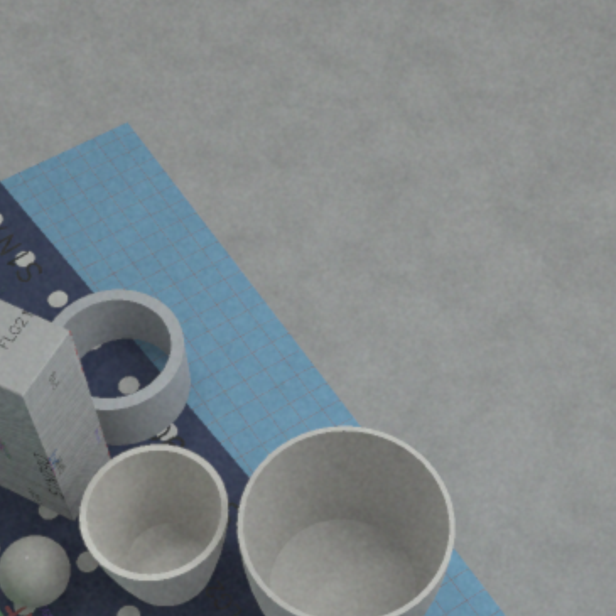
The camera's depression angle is 56°.
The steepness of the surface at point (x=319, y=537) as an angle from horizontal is 0°.
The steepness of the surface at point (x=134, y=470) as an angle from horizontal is 83°.
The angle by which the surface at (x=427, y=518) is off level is 84°.
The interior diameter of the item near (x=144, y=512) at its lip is 7.7cm.
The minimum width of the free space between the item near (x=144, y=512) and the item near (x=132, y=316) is 4.9cm.
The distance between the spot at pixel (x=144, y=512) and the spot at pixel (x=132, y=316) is 14.2cm.
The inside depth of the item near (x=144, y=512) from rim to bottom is 7.5cm.
